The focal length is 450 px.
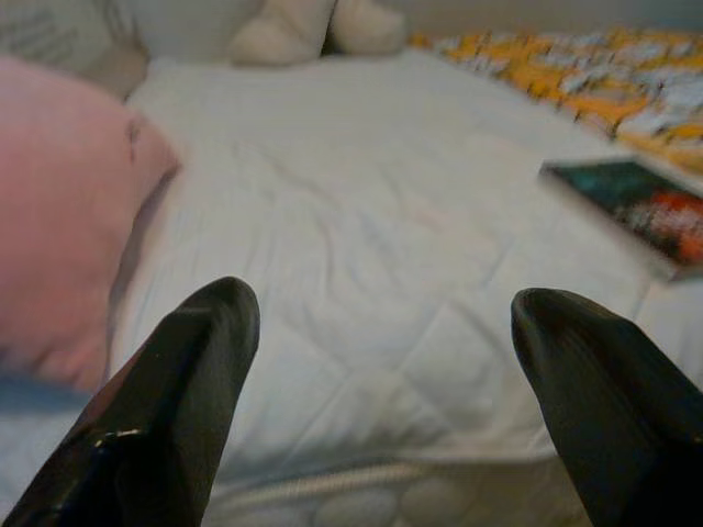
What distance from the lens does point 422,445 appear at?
33.9 centimetres

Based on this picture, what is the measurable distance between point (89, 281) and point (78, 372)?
0.209 ft

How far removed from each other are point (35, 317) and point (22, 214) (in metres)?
0.07

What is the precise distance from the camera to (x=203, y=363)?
0.07 metres

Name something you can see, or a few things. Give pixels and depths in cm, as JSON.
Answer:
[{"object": "white sheet", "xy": [363, 253], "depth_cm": 43.0}]

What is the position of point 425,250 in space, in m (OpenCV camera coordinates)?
(0.071, -0.007, 0.433)

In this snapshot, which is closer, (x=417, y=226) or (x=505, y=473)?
(x=505, y=473)

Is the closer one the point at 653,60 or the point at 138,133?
the point at 138,133

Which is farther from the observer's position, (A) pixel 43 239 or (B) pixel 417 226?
(B) pixel 417 226

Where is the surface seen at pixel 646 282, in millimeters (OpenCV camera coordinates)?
(267, 23, 401)

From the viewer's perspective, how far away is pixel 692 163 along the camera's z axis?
55.6cm

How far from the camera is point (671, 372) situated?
0.212ft

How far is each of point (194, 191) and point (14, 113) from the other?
8.39 inches

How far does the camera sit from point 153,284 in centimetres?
39.0

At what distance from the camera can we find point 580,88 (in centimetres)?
87.5

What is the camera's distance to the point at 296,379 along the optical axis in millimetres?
333

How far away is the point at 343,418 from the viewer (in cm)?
32.6

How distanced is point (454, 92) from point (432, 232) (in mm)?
559
